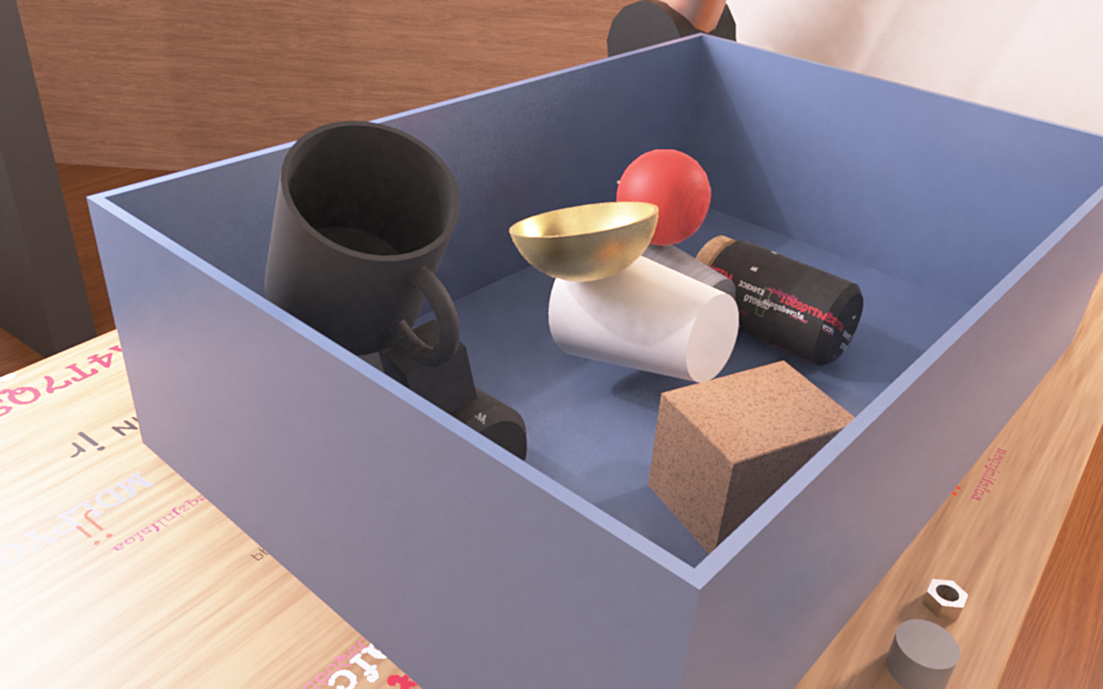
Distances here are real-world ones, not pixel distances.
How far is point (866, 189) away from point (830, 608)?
0.49 metres

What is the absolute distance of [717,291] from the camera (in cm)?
58.2

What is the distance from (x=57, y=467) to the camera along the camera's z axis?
570 millimetres

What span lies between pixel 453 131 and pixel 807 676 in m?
0.44

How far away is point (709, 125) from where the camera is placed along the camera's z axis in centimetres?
91.9

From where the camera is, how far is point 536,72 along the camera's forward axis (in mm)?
3100

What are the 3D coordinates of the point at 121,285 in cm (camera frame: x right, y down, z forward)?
(-24.0, -3.3, 51.7)

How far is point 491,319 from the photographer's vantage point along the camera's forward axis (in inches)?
29.26

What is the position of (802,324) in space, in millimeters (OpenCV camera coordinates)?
(185, -15, 681)

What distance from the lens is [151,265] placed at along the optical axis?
479mm

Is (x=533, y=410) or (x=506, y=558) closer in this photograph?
(x=506, y=558)

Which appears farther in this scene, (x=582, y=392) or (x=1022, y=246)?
(x=1022, y=246)

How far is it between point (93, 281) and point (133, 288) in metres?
2.38

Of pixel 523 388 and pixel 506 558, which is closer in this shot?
pixel 506 558

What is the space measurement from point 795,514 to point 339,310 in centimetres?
23.4

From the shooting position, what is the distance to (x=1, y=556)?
1.661 feet

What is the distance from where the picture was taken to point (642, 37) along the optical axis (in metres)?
0.98
